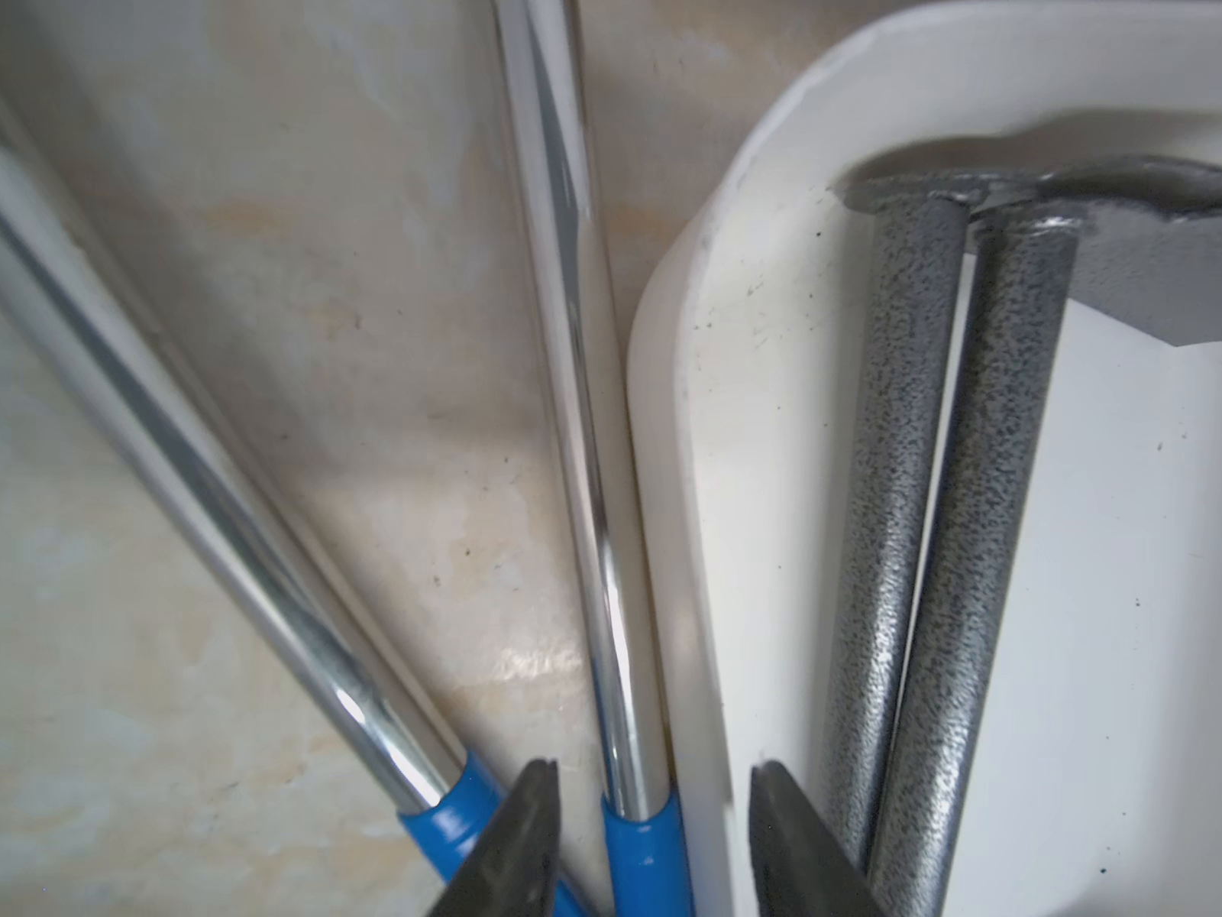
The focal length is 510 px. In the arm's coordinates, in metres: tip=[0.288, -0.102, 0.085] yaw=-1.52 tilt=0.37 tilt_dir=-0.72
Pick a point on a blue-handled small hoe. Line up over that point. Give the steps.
Blue-handled small hoe: pixel (595, 476)
Spot straight below the gripper: (582, 617)
Gap right in the picture ≈ 0.004 m
Gap up in the picture ≈ 0.041 m
Picture right, in the arm's axes = (cos(yaw), sin(yaw)) = (cos(-1.52), sin(-1.52)) = (0.051, -0.999)
Picture up, in the arm's axes = (-sin(yaw), cos(yaw)) = (0.999, 0.051)
Move = gap right · picture right + gap up · picture up = 0.004 · (0.051, -0.999) + 0.041 · (0.999, 0.051) = (0.041, -0.002) m
New position = tip + move = (0.288, -0.102) + (0.041, -0.002) = (0.329, -0.104) m
Distance to move = √(0.041² + (-0.002)²) = 0.041 m
Lined up to begin with (within 0.02 m)? 0.041 ≥ 0.02, so no
